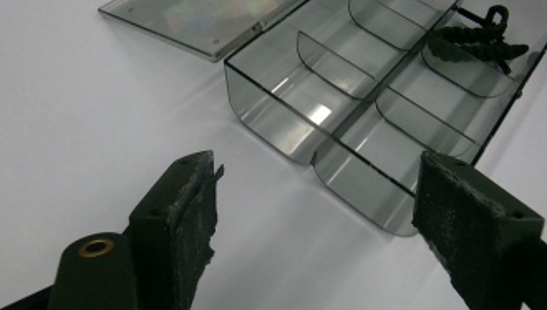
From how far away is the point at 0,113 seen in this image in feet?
0.682

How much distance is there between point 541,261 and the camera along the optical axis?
0.065 meters

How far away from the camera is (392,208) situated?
0.162 metres

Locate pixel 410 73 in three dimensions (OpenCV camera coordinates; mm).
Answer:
(92, -54, 237)

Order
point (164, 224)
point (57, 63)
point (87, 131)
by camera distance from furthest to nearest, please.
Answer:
point (57, 63)
point (87, 131)
point (164, 224)

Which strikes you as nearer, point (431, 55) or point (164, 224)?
point (164, 224)

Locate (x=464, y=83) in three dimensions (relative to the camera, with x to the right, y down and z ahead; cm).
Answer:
(12.8, -4.8, 23.5)

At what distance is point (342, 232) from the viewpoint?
0.183m

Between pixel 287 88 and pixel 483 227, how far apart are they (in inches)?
6.63

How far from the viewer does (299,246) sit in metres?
0.179

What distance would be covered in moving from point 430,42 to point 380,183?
12.8 centimetres

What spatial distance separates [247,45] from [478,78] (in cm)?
16.1

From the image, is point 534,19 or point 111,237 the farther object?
point 534,19

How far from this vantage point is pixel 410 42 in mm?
252

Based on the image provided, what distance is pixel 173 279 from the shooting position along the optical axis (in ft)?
0.228

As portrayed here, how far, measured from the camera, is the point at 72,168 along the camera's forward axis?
193mm

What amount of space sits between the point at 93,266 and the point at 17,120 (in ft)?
0.619
